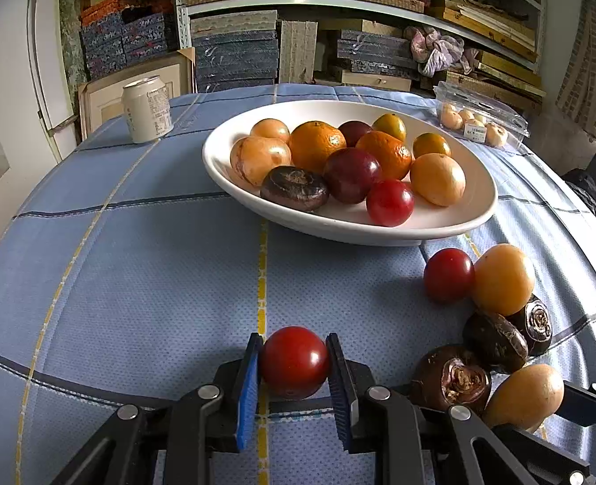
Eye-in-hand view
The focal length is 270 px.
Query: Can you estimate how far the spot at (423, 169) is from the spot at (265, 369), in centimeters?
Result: 17.6
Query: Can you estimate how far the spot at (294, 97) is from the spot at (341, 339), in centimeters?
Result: 44.3
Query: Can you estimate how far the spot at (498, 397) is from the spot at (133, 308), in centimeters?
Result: 19.8
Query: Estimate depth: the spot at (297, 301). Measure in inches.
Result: 5.7
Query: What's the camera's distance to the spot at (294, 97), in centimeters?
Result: 44.3
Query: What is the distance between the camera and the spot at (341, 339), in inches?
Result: 5.1
